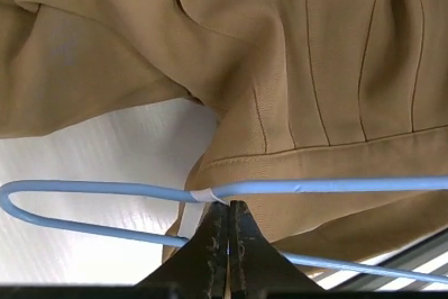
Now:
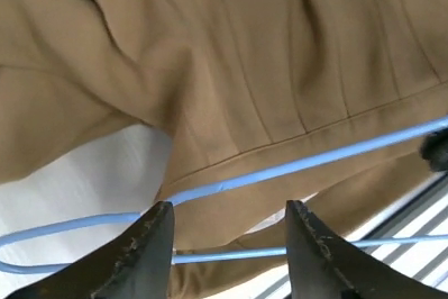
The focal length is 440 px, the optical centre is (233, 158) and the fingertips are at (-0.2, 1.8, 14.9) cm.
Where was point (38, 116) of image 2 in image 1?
[75, 69]
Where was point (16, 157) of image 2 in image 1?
[42, 111]
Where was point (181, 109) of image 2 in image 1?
[248, 83]
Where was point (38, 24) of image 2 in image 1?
out of view
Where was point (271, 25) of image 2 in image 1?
[351, 11]
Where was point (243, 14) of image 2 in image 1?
out of view
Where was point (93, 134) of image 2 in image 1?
[134, 100]
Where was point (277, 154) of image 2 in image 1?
[333, 158]
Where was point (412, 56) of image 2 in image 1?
out of view
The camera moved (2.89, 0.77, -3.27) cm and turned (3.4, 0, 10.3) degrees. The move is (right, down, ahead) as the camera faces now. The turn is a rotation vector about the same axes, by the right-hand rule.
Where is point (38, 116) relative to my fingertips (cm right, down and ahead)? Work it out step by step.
Match in image 1: (75, 69)
Lens distortion: small
Corrected for the turn = (75, 69) rotated by (-3.4, 0, -10.3) degrees = (65, 125)
Shift in x = 65 − 38 = 27 px
Pixels from centre = 65 − 233 = -168 px
Depth = (focal length × move right − pixels from centre × move ahead) ÷ shift = (440 × 2.89 − (-168) × (-3.27)) ÷ 27 = (1271.6 − 549.36) ÷ 27 = 722.24 ÷ 27 = 26.7 cm
Right of the camera = (x − centre x) × depth ÷ focal length = (38 − 233) × 26.7 ÷ 440 = -11.8 cm
Down from the camera = (y − centre y) × depth ÷ focal length = (116 − 158) × 26.7 ÷ 440 = -2.5 cm
From the fingertips = (right, down, depth) − fingertips = (-11.8, -2.5, 26.7) − (-0.2, 1.8, 14.9) = (-11.6, -4.3, 11.8) cm
Would the fingertips close on that exact spot? no
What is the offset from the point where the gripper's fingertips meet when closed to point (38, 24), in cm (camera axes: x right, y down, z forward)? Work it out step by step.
Match in image 1: out of view, so can't triangulate
Depth ≈ 24.3 cm
Right of the camera ≈ -10.9 cm
Down from the camera ≈ -7.5 cm
From the fingertips = (right, down, depth) − fingertips = (-10.9, -7.5, 24.3) − (-0.2, 1.8, 14.9) = (-10.7, -9.3, 9.4) cm
Would the fingertips close on that exact spot? no
